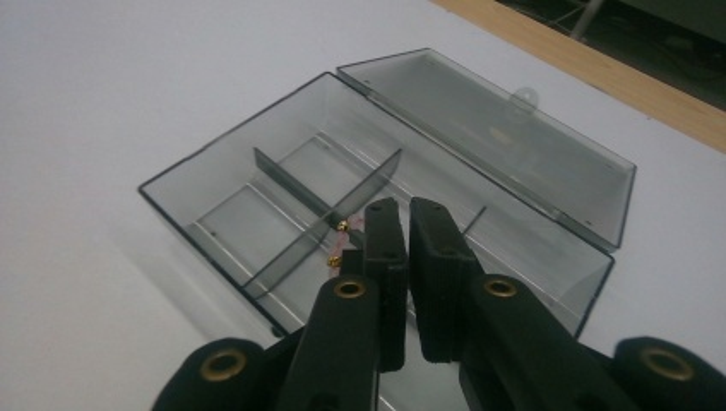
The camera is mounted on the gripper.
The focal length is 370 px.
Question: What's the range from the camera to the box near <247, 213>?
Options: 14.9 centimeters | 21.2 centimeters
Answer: 21.2 centimeters

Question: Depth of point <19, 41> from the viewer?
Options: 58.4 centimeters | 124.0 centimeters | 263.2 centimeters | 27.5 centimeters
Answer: 27.5 centimeters

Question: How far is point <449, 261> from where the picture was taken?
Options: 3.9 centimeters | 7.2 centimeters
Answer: 7.2 centimeters

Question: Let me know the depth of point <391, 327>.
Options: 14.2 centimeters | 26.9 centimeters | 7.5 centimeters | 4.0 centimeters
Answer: 7.5 centimeters

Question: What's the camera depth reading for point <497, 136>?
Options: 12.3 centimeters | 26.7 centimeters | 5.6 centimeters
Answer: 26.7 centimeters

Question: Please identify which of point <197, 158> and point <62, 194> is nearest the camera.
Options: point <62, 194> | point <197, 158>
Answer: point <197, 158>

